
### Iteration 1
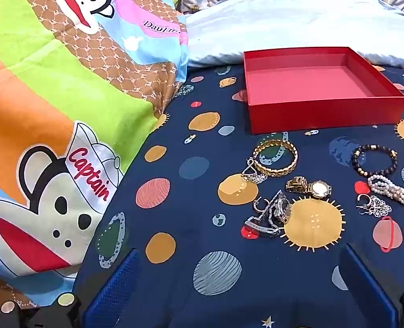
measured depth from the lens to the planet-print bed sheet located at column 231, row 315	17.5 cm.
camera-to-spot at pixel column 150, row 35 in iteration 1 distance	58.2 cm.
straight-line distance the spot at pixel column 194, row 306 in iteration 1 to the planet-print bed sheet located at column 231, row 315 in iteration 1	3.4 cm.

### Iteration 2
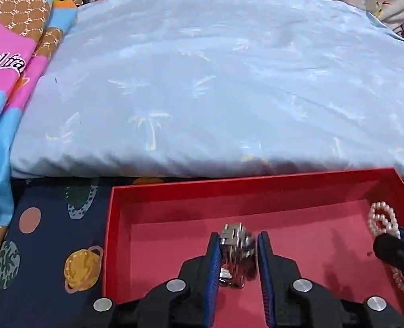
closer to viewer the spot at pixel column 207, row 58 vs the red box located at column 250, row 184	The red box located at column 250, row 184.
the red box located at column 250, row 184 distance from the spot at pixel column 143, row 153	9.0 cm.
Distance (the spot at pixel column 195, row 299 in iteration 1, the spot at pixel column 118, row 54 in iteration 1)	46.2 cm.

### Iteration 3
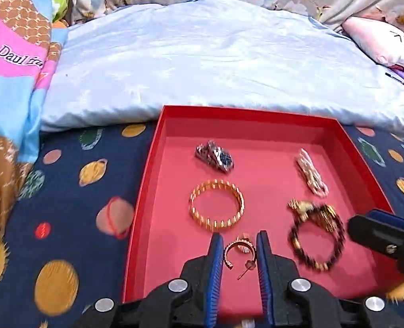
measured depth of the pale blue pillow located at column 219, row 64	44.5 cm.

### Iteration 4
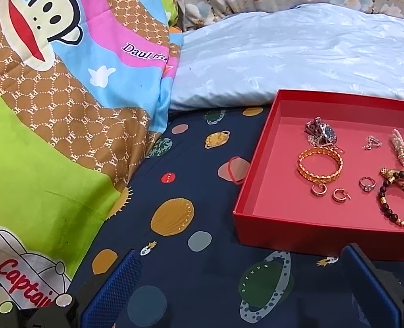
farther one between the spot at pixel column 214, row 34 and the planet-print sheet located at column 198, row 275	The spot at pixel column 214, row 34.
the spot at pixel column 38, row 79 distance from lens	30.8 cm.
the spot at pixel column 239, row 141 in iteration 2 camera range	20.6 cm.
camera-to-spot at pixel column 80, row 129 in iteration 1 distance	29.3 cm.
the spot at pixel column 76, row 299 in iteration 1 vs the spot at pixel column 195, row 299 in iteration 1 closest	The spot at pixel column 76, row 299 in iteration 1.
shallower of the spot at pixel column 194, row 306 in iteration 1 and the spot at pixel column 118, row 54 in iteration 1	The spot at pixel column 194, row 306 in iteration 1.
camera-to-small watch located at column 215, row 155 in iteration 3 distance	27.9 cm.
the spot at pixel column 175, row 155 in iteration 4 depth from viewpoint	36.3 cm.
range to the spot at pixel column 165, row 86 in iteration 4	44.0 cm.
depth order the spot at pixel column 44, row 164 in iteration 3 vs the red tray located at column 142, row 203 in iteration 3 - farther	The spot at pixel column 44, row 164 in iteration 3.
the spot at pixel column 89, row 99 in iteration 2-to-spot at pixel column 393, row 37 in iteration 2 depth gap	40.0 cm.
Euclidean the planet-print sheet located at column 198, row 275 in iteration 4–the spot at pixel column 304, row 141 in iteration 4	22.2 cm.
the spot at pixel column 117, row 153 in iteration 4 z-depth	34.2 cm.
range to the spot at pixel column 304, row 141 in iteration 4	31.2 cm.
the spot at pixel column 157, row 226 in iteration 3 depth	22.8 cm.
